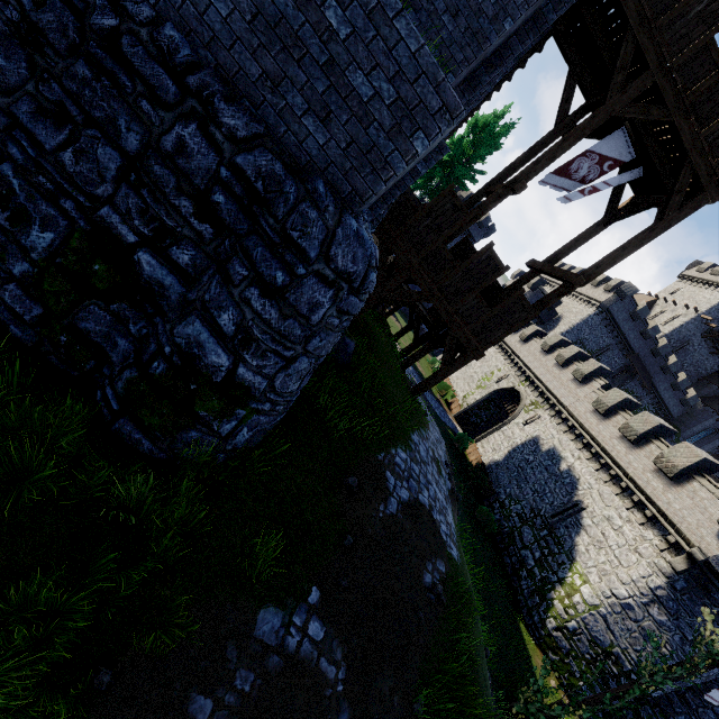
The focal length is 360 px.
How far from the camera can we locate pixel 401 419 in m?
10.3

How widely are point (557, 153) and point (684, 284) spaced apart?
2449 inches

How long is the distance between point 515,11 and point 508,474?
25166 millimetres

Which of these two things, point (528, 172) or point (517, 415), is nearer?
point (528, 172)

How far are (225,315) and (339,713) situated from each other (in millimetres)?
5838

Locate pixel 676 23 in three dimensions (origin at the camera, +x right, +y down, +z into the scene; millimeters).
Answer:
(7952, -8431, 9008)

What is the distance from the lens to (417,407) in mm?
11875

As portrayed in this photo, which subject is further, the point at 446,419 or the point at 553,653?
the point at 446,419

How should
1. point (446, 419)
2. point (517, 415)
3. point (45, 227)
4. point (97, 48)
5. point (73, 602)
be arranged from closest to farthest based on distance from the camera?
point (73, 602), point (97, 48), point (45, 227), point (517, 415), point (446, 419)

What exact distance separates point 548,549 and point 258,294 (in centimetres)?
2250

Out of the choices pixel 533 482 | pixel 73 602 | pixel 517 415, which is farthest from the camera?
pixel 517 415

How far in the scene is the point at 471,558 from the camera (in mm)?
17125

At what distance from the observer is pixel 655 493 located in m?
18.1

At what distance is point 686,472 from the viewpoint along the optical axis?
17766mm

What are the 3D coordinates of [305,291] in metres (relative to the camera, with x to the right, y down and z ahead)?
(-0.74, -0.92, 4.87)

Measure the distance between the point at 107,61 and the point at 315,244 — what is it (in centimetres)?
321

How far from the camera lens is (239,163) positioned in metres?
4.62

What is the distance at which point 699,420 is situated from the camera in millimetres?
48438

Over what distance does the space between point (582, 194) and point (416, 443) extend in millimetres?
10686

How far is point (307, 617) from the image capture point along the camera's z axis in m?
5.45

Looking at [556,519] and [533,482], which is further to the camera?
[533,482]

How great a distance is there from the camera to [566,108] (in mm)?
12266

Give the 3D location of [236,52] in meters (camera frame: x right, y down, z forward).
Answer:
(-1.51, -3.78, 4.42)
